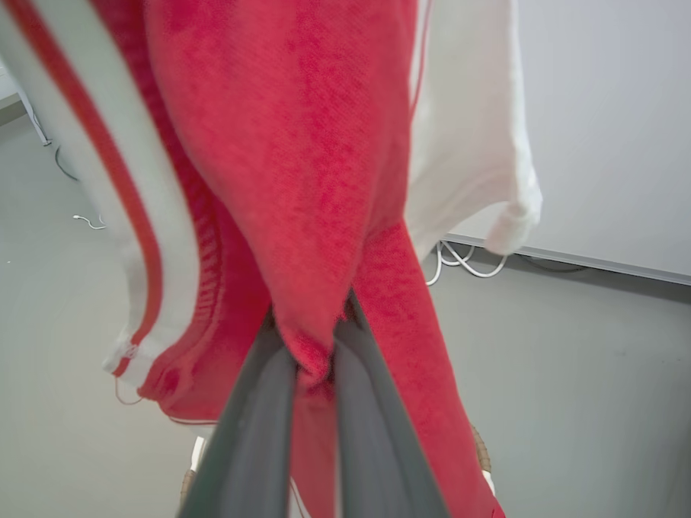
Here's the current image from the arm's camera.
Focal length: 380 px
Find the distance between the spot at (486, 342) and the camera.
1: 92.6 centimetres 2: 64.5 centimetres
2
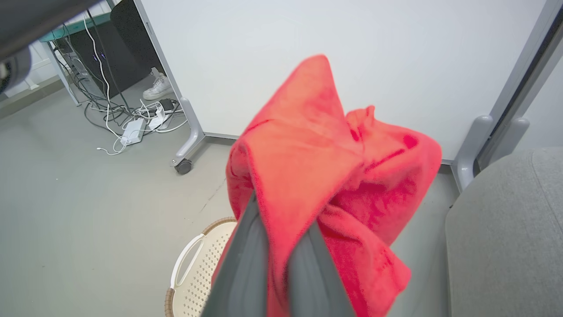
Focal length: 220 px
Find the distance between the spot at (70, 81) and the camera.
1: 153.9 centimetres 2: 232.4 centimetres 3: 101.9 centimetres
1
